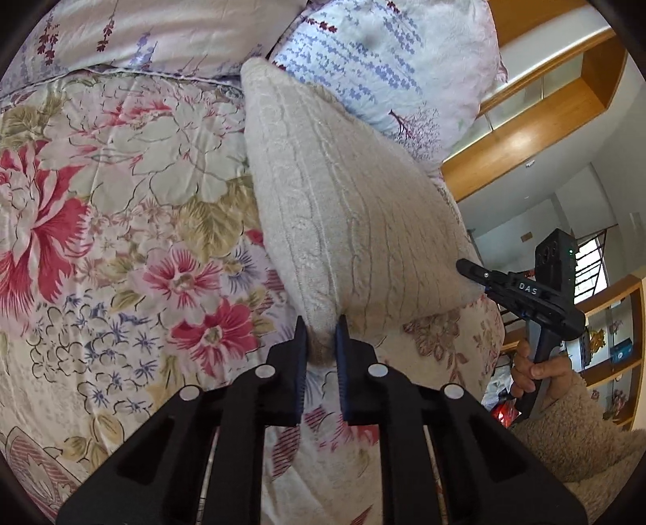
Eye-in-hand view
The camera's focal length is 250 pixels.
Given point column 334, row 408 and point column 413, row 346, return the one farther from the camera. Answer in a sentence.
Seen from the camera, of point column 334, row 408 and point column 413, row 346 the further one is point column 413, row 346.
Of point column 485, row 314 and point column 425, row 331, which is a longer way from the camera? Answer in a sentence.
Looking at point column 485, row 314 and point column 425, row 331, the one further back is point column 485, row 314.
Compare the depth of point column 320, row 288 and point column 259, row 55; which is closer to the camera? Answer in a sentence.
Comparing point column 320, row 288 with point column 259, row 55, the nearer to the camera is point column 320, row 288.
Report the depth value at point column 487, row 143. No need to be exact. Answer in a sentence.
Looking through the camera, point column 487, row 143 is about 47 inches away.
